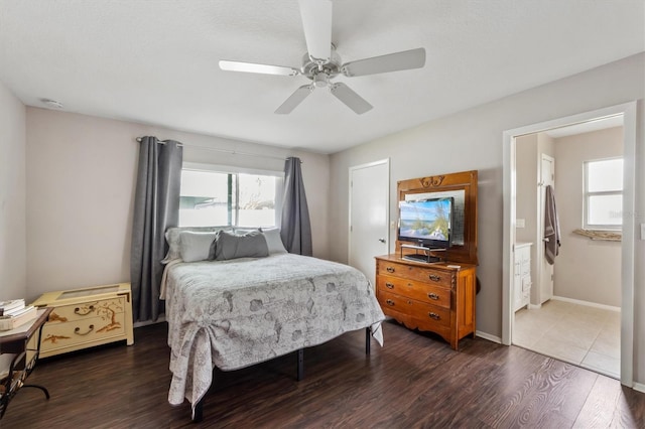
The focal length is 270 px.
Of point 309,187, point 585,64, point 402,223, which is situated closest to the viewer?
point 585,64

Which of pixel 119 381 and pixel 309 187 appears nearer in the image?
pixel 119 381

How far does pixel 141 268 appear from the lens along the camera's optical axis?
3.19 m

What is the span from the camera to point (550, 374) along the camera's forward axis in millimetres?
2166

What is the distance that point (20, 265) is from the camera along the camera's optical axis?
2578 millimetres

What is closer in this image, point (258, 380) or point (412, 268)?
point (258, 380)

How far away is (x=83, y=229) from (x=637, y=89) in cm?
517

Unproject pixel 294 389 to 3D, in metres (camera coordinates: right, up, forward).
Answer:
(-0.21, -1.31, 2.01)

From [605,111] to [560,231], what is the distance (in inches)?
104

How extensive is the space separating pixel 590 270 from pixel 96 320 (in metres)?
6.03

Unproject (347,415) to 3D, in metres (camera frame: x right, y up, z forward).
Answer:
(0.16, -1.30, 1.74)

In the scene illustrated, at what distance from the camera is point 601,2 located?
1462 millimetres

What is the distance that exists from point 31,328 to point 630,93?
4379 millimetres

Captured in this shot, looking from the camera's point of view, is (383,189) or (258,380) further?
(383,189)

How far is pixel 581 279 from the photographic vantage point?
12.5 ft

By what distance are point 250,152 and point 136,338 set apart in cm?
275

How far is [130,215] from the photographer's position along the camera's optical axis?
3.23 m

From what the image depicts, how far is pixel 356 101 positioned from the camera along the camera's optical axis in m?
2.06

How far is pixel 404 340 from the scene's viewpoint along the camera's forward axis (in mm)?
2777

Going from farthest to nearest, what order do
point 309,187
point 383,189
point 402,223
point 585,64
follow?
point 309,187
point 383,189
point 402,223
point 585,64

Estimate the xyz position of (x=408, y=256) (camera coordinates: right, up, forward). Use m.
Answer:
(1.01, -0.49, 3.16)

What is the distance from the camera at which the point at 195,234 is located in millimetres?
3227

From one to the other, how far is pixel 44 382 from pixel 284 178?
340cm
